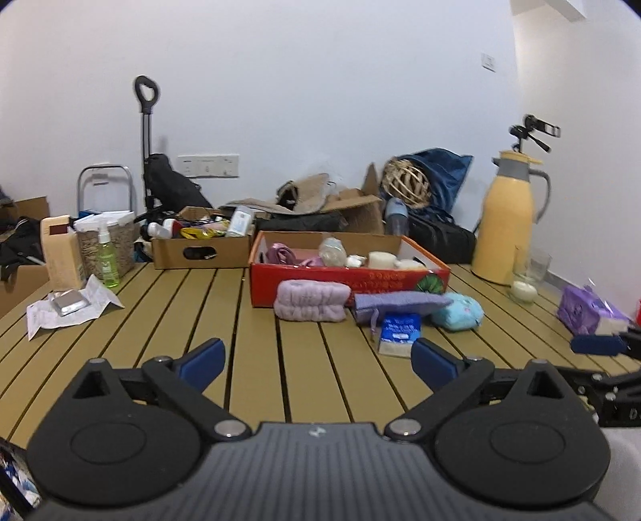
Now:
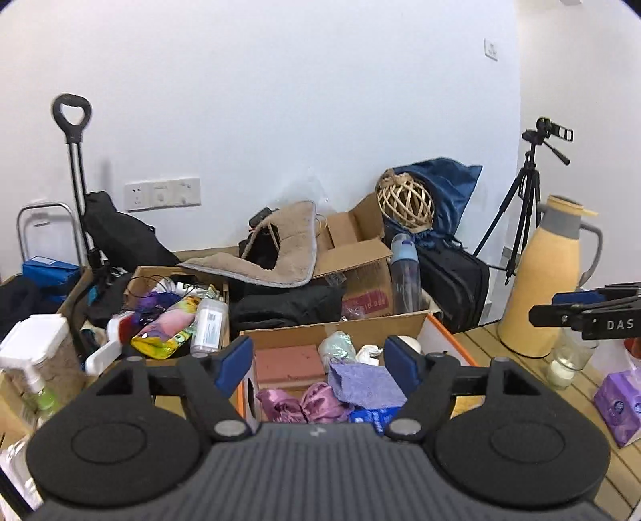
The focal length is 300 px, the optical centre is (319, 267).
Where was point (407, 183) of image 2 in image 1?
[407, 168]
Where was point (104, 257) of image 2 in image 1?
[157, 203]
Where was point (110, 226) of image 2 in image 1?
[166, 177]
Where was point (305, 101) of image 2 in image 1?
[327, 101]
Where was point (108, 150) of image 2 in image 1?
[166, 129]
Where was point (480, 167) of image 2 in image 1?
[470, 157]
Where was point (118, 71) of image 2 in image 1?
[179, 68]
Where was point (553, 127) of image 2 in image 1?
[538, 123]
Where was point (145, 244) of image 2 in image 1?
[192, 195]
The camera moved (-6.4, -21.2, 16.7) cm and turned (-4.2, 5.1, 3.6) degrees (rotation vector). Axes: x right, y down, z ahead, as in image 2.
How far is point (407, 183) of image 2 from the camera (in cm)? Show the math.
In image 1: (407, 168)
Lens distortion: too large to triangulate
Estimated depth ≈ 88.6 cm
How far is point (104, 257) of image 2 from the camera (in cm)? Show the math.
In image 1: (157, 203)
Lens distortion: too large to triangulate
Estimated depth ≈ 64.4 cm
